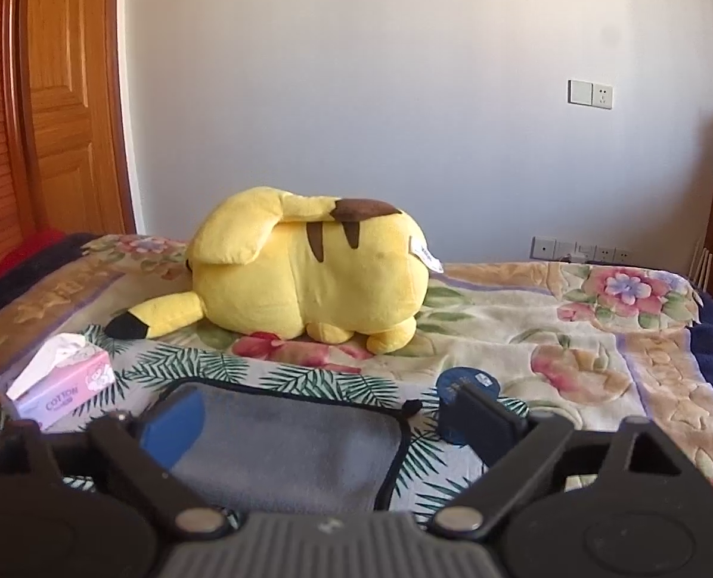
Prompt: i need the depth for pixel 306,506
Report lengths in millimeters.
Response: 340

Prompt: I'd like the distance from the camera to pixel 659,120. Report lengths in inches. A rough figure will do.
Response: 47

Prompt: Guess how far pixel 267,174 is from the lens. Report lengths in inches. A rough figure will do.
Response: 64

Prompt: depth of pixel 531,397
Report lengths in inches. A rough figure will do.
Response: 21

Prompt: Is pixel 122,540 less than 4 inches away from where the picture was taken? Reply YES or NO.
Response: YES

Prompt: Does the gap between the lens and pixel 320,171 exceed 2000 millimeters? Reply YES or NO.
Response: NO

